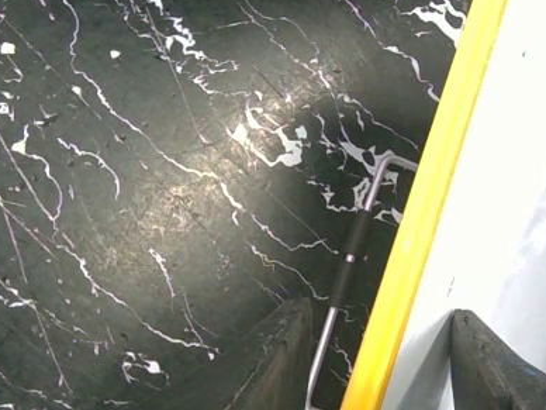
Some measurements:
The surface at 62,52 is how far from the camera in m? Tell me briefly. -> 0.335 meters or so.
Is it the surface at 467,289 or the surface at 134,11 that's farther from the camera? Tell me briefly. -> Looks like the surface at 134,11.
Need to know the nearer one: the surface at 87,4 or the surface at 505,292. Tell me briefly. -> That would be the surface at 505,292.
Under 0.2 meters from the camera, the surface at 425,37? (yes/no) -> No.
